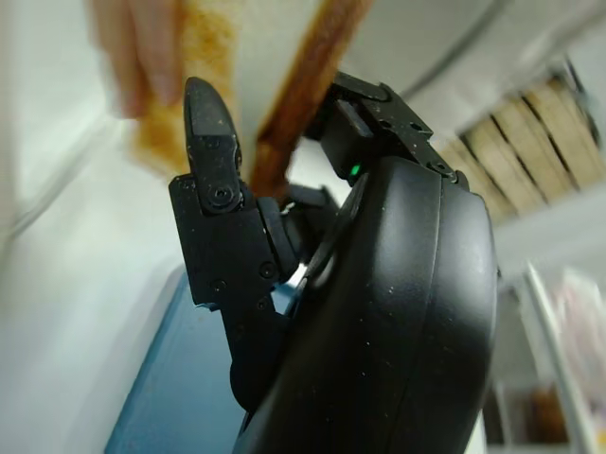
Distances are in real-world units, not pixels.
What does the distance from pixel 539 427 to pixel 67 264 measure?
2673mm

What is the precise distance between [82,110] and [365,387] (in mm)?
269

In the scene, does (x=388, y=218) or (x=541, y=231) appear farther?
(x=541, y=231)

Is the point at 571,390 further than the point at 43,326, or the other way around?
the point at 571,390

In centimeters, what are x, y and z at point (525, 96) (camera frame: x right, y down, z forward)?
(168.1, -91.0, 201.5)

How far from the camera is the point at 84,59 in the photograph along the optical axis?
0.788 ft

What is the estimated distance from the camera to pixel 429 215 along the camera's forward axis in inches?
2.64

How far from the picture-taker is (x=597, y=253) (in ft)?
7.423

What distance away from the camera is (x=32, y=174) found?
17.6cm

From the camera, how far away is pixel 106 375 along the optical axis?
6.18 inches

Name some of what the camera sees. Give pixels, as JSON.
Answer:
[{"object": "crust", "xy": [304, 105]}]

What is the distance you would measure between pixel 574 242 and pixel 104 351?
10.911 feet

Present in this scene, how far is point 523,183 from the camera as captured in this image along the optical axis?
230.2cm

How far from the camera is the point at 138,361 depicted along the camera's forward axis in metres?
0.170

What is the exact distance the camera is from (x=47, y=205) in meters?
0.174

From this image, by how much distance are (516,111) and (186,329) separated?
2.694m

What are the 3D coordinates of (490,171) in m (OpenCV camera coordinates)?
(1.636, -0.417, 2.335)

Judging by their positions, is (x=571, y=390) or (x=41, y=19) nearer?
(x=41, y=19)
